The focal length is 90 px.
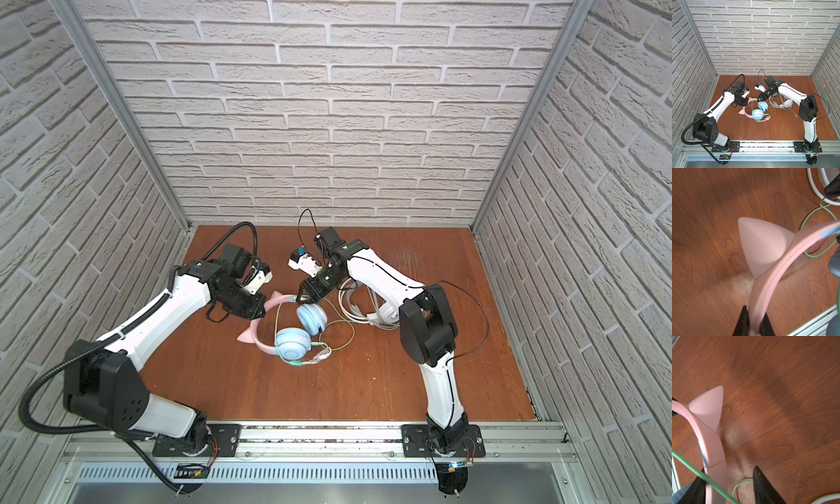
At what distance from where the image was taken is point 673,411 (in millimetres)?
105

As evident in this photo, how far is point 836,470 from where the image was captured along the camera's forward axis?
193 mm

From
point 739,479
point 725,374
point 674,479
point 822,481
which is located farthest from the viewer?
point 674,479

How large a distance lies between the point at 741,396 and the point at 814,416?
0.149 meters

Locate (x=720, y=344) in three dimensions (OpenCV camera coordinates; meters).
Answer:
(-0.105, -0.210, 0.256)

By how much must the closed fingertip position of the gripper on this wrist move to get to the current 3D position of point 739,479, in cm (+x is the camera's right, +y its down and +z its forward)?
(-1.5, 8.4, 13.1)

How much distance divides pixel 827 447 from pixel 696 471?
0.678 feet

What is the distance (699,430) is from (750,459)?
164 mm

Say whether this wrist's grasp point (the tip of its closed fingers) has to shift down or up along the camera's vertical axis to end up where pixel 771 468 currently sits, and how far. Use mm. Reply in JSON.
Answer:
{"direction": "down", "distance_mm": 46}

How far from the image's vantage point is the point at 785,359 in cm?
21.8

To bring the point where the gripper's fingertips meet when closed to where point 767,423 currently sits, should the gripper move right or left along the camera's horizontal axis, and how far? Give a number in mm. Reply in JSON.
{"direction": "right", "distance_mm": 49}

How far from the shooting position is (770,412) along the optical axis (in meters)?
0.217

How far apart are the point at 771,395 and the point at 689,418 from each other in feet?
0.577

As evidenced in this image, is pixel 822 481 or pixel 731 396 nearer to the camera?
pixel 822 481

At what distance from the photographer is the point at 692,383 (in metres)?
0.273

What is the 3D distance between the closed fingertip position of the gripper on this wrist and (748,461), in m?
0.135

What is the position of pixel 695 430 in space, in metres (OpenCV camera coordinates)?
(-0.057, 0.010, 0.078)

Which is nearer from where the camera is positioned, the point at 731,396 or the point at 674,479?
the point at 731,396

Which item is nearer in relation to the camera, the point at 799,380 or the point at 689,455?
the point at 799,380

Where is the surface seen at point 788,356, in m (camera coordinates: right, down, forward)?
(0.064, -0.124, 0.217)

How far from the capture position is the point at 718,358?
25.5cm

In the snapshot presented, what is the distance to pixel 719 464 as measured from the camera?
8.5 cm

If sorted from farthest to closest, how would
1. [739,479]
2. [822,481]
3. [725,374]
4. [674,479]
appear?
1. [674,479]
2. [725,374]
3. [739,479]
4. [822,481]

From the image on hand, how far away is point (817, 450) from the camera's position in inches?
7.82

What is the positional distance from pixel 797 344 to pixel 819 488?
0.251 meters

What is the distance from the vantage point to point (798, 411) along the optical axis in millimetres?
207

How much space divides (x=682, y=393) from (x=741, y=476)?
0.315m
